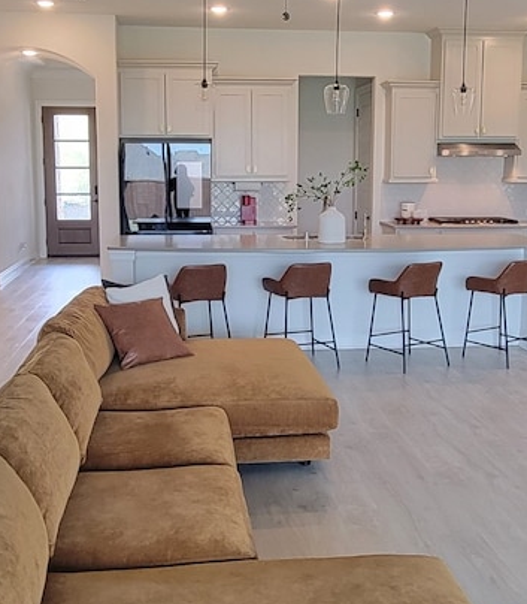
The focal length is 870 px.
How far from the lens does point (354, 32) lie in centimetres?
900

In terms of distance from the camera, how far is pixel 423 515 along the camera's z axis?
369cm

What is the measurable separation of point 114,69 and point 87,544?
6546 mm

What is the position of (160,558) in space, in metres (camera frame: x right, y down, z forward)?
(-0.28, 0.69, 2.31)

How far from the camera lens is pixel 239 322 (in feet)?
22.2

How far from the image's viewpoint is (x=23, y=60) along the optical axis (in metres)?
11.9

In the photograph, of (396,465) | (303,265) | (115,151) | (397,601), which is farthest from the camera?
(115,151)

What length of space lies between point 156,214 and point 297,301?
7.98 ft

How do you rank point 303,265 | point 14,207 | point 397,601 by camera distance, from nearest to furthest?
point 397,601 < point 303,265 < point 14,207

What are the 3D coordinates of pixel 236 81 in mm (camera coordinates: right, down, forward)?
(-267, -2187, 8839)

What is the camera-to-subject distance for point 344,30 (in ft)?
29.4

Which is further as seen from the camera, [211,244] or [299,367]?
[211,244]

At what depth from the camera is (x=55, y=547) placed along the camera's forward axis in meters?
2.33

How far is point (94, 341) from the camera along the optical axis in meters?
4.06

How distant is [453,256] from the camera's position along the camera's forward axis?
22.9 feet

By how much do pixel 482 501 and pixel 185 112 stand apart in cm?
588

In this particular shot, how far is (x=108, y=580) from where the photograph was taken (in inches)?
83.4

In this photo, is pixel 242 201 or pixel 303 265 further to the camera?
pixel 242 201

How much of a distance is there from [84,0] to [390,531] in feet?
18.2

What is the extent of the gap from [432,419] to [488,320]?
230 cm

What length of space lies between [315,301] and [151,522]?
176 inches

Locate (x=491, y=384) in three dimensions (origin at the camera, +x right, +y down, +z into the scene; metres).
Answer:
(1.56, 0.57, 5.92)

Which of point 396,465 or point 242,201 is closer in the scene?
point 396,465
